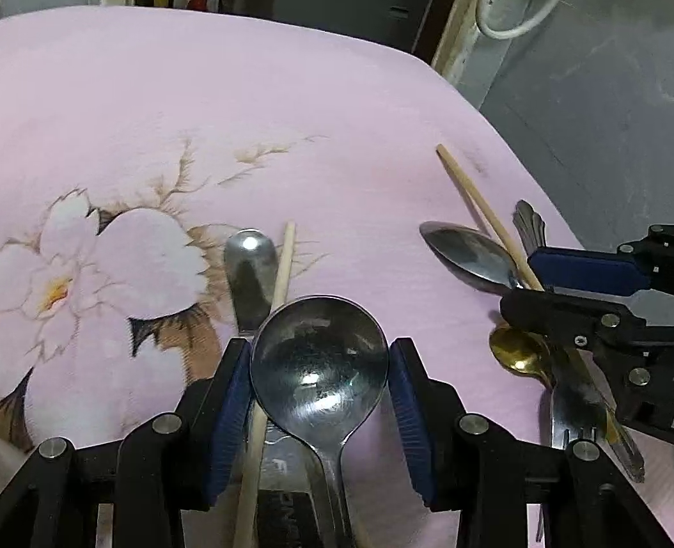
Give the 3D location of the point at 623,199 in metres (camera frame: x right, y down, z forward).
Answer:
(0.524, -0.125, 0.564)

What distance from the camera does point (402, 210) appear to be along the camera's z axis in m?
0.193

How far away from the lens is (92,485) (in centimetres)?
6.1

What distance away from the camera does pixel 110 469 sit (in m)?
0.065

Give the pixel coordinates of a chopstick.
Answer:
(274, 305)

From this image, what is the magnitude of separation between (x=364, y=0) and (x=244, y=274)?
1113 millimetres

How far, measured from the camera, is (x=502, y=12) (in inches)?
26.57

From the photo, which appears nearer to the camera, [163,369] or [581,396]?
[163,369]

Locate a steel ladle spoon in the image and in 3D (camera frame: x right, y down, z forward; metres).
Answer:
(320, 369), at (-0.005, 0.028, 0.112)

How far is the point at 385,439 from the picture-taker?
0.123 m

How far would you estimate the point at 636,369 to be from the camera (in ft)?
0.303

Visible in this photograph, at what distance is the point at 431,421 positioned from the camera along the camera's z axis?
8.3 cm

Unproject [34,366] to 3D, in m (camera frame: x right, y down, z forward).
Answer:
(-0.100, 0.033, 0.100)

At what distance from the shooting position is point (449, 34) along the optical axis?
749 mm

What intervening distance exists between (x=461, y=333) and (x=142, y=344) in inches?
4.76

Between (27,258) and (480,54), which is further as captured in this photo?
(480,54)

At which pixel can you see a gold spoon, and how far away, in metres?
(517, 350), 0.151 metres

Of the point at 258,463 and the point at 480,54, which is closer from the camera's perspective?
the point at 258,463

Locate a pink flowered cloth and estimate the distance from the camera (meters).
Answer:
(123, 107), 0.183 meters

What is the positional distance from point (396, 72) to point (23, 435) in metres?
0.346

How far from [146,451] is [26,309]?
89mm

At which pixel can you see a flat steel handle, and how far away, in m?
(249, 276), 0.148 m
